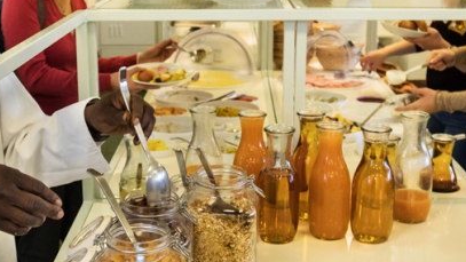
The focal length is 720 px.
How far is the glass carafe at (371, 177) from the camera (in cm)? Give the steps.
Endpoints: (375, 125), (371, 243)
Actual size ≈ 23.6 cm
Size in pixels = √((375 - 371)² + (243 - 125)²) = 118 px
Distance = focal length · actual size / size in pixels = 720 · 23.6 / 118 = 144.0 cm
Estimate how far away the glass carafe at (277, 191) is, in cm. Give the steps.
Endpoints: (274, 124), (280, 244)
Actual size ≈ 23.9 cm
Size in pixels = √((280 - 274)² + (244 - 124)²) = 120 px
Distance = focal length · actual size / size in pixels = 720 · 23.9 / 120 = 143.4 cm
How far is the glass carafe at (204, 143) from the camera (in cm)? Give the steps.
Endpoints: (201, 104), (212, 167)
Actual size ≈ 13.5 cm
Size in pixels = √((212 - 201)² + (167 - 104)²) = 64 px
Distance = focal length · actual size / size in pixels = 720 · 13.5 / 64 = 151.9 cm
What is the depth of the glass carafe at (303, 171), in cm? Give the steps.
Endpoints: (316, 112), (299, 218)
Actual size ≈ 22.9 cm
Size in pixels = √((316 - 299)² + (218 - 112)²) = 107 px
Distance = focal length · actual size / size in pixels = 720 · 22.9 / 107 = 154.1 cm
